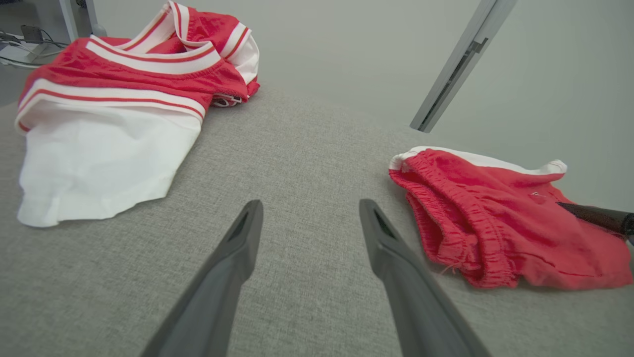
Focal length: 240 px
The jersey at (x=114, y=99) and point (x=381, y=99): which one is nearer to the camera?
jersey at (x=114, y=99)

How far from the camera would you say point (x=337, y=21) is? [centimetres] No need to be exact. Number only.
59

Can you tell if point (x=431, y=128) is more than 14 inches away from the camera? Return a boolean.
true

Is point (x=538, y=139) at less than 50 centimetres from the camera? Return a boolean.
false

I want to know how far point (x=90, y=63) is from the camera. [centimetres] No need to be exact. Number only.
19

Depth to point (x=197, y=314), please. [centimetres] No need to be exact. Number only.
6

